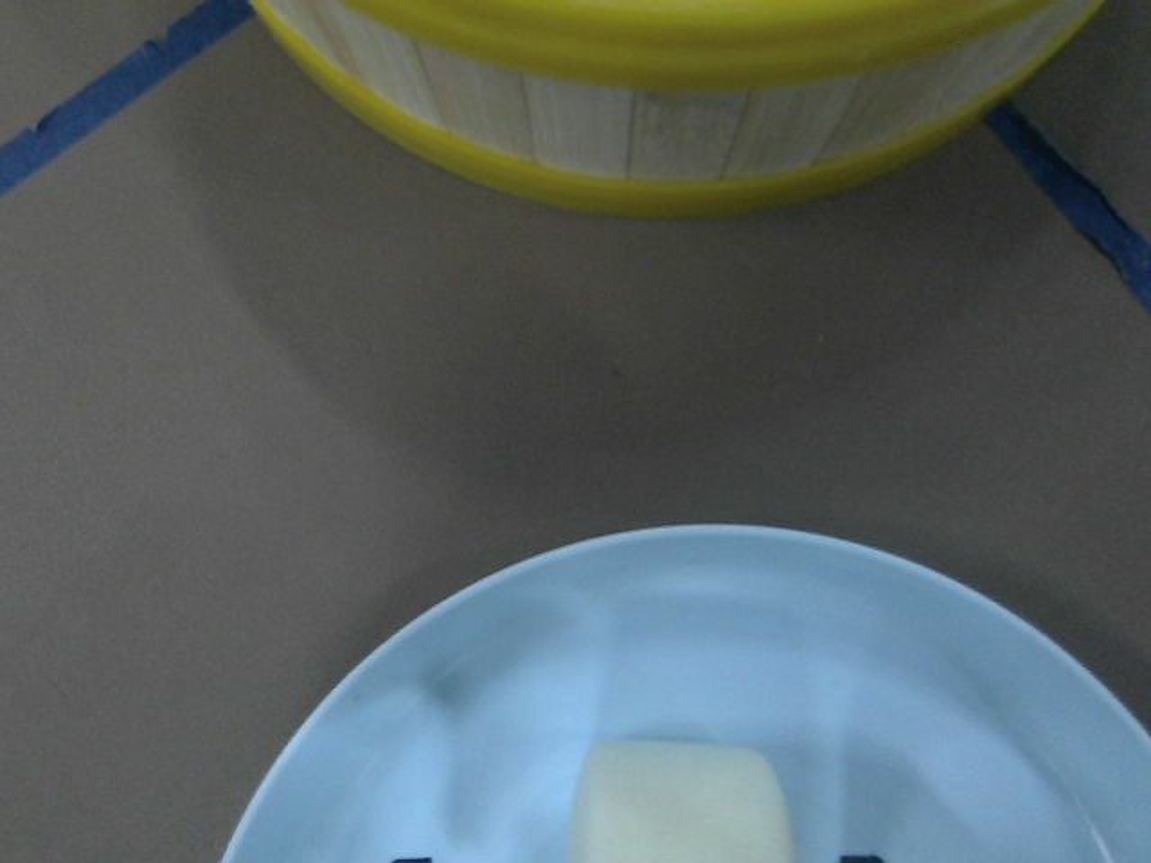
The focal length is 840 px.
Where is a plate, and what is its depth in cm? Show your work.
Location: (925, 729)
Edges: (330, 693), (1110, 693)
Apparent size = 1110 - 330 = 780 px
Real size ≈ 13.4 cm
Distance from the camera = focal length * real size / apparent size = 840 * 13.4 / 780 = 14.4 cm
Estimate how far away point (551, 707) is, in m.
0.159
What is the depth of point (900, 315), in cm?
17.1
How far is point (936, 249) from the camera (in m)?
0.173
